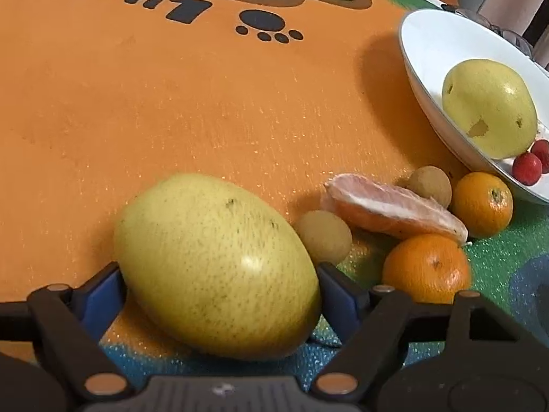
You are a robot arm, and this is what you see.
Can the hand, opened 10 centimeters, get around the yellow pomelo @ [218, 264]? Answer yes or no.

yes

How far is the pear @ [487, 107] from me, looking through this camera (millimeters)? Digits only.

200

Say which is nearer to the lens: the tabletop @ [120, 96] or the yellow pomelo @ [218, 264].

yellow pomelo

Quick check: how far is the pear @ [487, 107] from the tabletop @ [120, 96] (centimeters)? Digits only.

22.7

